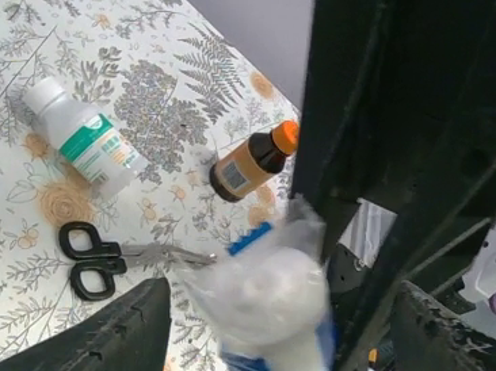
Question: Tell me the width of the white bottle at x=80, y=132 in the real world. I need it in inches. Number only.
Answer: 1.7

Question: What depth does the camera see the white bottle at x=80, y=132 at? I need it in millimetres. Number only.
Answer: 437

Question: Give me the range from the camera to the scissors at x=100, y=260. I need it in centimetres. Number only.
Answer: 44.0

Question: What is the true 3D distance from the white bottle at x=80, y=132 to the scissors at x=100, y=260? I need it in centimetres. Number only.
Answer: 9.8

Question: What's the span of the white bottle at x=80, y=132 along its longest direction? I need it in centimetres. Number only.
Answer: 10.0

